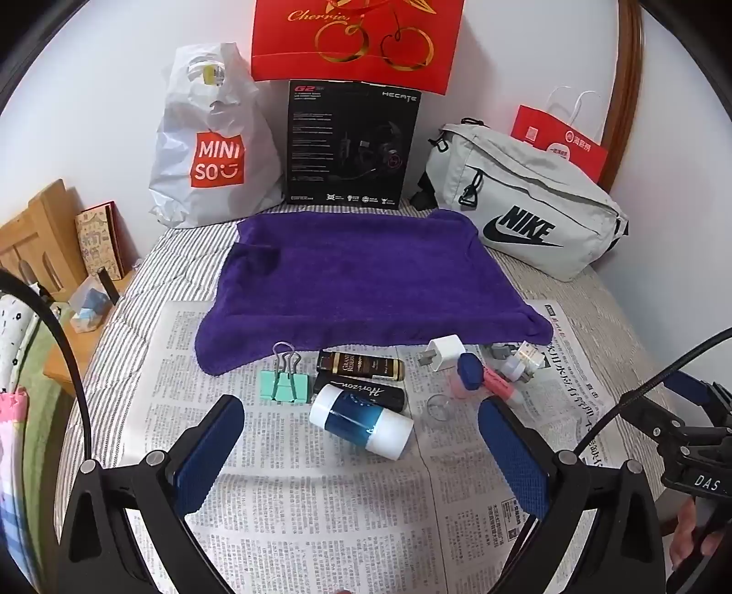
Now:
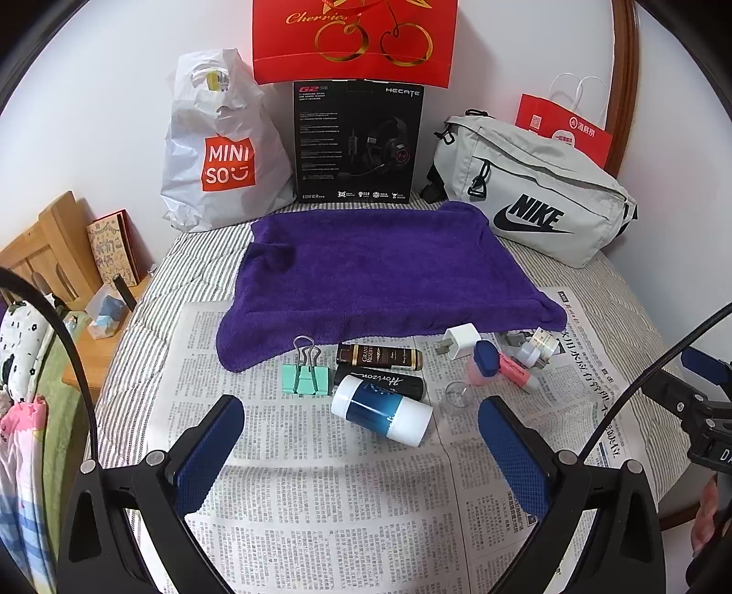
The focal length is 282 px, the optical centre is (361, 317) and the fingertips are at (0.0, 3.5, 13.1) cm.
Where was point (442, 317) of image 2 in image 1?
[427, 328]
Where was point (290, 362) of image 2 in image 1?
[269, 367]
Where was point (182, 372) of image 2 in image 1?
[160, 373]
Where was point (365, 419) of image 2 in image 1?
[344, 430]
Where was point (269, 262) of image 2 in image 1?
[253, 264]
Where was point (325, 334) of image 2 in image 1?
[305, 340]
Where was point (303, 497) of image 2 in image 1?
[279, 507]
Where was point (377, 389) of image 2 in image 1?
[357, 400]
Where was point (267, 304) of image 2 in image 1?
[249, 307]
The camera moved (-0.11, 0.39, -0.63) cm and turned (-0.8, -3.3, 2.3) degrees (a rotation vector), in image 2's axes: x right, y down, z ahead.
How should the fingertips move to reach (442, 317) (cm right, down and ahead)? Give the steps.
In image 1: (427, 328)
Lens distortion: small
Without the rotation = (427, 328) rotated by (0.8, 3.3, -2.3) degrees = (445, 321)
Parallax in y = 321 - 317 = 4 px, too small to triangulate
Depth by eye: about 27.4 cm
Right of the camera = (x - centre x) * depth / focal length = (442 - 361) * 27.4 / 282 = 7.9 cm
Down from the camera = (y - centre y) * depth / focal length = (317 - 317) * 27.4 / 282 = 0.0 cm
Offset = (right, down, depth) - fingertips = (7.9, 0.0, 27.4) - (0.0, 3.5, 13.1) = (7.9, -3.5, 14.3) cm
Between the fingers? no
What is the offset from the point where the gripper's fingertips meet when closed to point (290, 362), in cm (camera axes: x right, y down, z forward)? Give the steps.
In image 1: (269, 367)
Lens distortion: small
Without the rotation = (269, 367) rotated by (0.8, 3.3, -2.3) degrees = (289, 365)
Parallax in y = 365 - 362 = 3 px, too small to triangulate
Depth by eye: about 26.5 cm
Right of the camera: about -6.9 cm
Down from the camera: about 4.3 cm
Offset = (right, down, depth) - fingertips = (-6.9, 4.3, 26.5) - (0.0, 3.5, 13.1) = (-6.9, 0.8, 13.4) cm
Between the fingers? no
